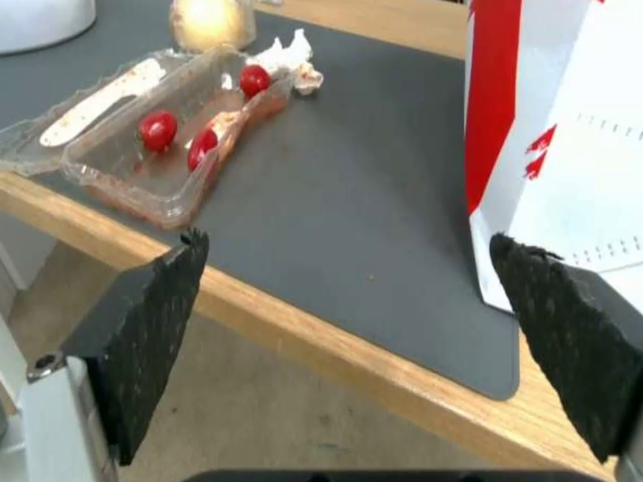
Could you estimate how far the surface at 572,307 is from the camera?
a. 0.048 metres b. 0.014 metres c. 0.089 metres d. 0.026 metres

c

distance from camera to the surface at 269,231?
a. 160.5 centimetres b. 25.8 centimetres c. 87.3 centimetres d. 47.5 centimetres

b

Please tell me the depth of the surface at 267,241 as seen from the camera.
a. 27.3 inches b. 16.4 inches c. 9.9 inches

c

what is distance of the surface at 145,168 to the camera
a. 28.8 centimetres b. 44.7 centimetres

a

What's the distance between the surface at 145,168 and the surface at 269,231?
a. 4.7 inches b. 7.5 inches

a

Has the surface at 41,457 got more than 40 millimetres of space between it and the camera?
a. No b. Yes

b

